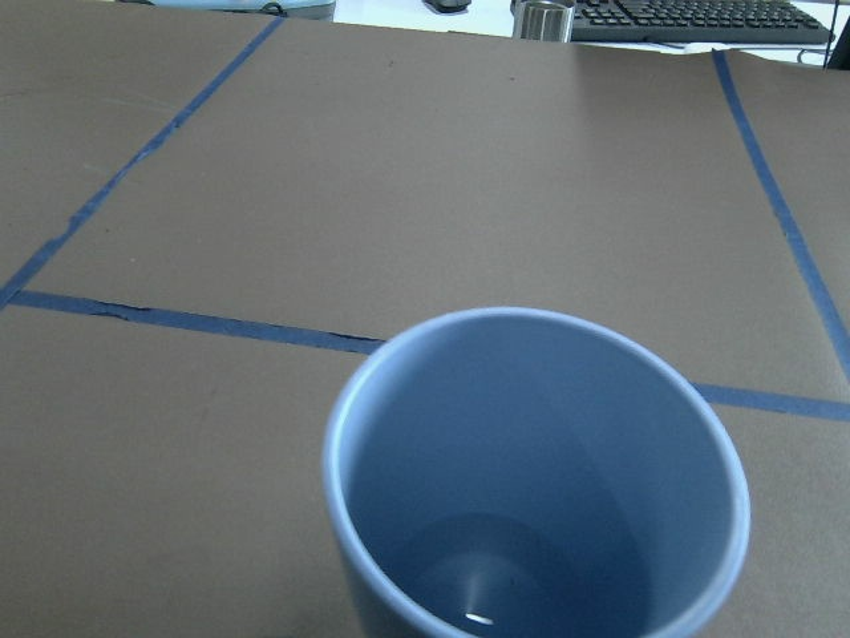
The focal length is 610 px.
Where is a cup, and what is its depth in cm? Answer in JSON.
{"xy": [531, 477], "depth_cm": 17.7}
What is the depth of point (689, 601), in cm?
11.0
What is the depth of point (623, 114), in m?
0.465
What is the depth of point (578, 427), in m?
0.158
